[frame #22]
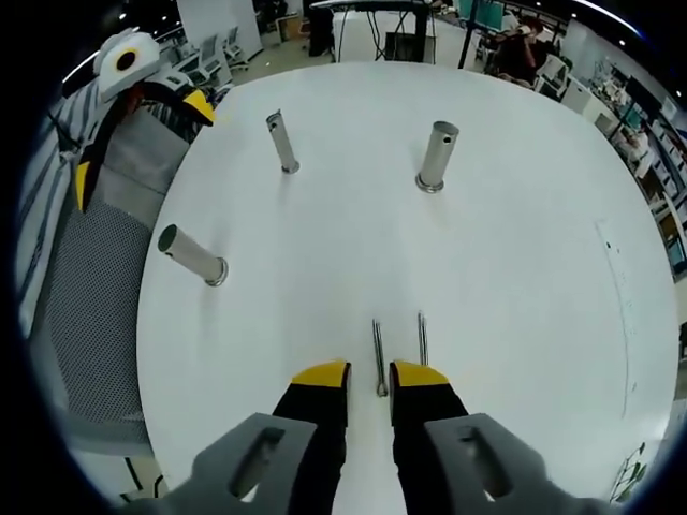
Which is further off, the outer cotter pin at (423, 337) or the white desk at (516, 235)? The white desk
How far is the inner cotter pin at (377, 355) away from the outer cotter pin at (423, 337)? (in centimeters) Approx. 3.3 centimetres
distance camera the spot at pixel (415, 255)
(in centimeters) Approx. 16.4 centimetres
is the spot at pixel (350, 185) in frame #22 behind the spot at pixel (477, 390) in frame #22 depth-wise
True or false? True
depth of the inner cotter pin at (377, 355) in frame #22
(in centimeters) Approx. 13.7 centimetres
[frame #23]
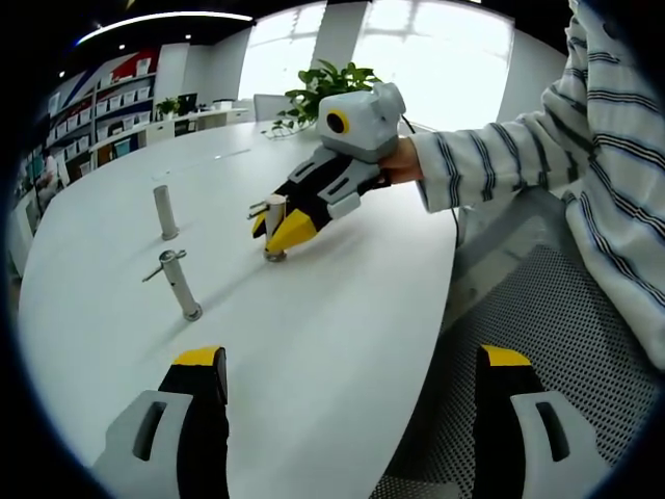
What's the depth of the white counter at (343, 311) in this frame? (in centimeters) Approx. 18.8 centimetres
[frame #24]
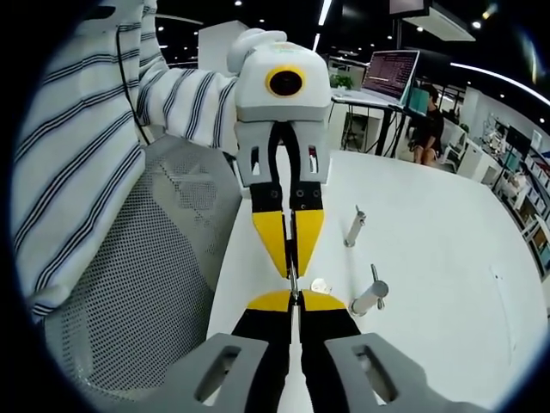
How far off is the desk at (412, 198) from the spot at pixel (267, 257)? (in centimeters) Approx. 36.6 centimetres
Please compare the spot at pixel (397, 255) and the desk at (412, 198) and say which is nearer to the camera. The spot at pixel (397, 255)
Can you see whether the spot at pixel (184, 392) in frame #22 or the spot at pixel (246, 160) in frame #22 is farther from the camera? The spot at pixel (246, 160) in frame #22
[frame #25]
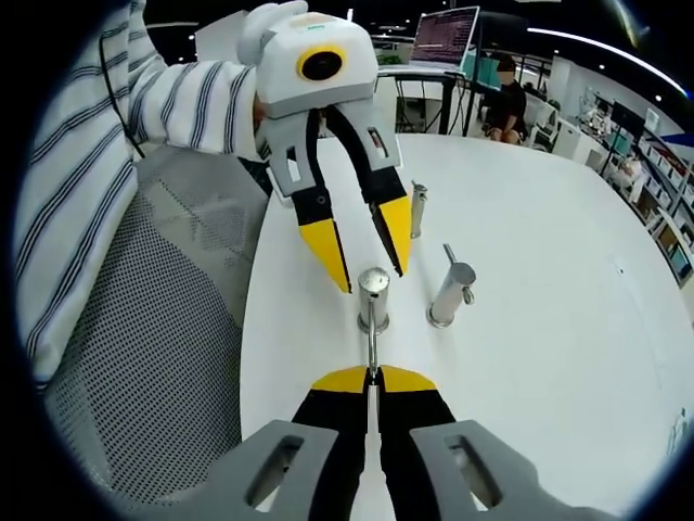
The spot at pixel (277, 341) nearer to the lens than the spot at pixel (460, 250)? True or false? True
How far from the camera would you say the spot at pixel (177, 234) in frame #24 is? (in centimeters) Approx. 20.4 centimetres
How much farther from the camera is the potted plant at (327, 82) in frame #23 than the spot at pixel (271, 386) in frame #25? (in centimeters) 53.6 centimetres
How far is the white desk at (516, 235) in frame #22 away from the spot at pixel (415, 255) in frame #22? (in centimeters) Approx. 10.3 centimetres
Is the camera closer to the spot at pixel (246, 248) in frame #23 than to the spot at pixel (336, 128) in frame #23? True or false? False
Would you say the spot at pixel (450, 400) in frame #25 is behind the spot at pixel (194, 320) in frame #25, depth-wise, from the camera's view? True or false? False
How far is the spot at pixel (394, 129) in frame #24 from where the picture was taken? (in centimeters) Approx. 158.8 centimetres
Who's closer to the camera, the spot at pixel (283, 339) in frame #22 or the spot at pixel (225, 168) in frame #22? The spot at pixel (283, 339) in frame #22
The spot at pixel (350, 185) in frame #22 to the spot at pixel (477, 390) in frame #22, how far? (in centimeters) Approx. 19.2 centimetres
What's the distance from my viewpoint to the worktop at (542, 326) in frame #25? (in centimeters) Approx. 17.7 centimetres
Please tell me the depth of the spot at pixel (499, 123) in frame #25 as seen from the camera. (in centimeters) Approx. 151.8 centimetres
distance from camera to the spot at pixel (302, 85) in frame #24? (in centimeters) Approx. 10.4 centimetres
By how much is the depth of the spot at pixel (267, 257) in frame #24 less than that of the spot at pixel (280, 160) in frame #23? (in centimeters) 23.6 centimetres
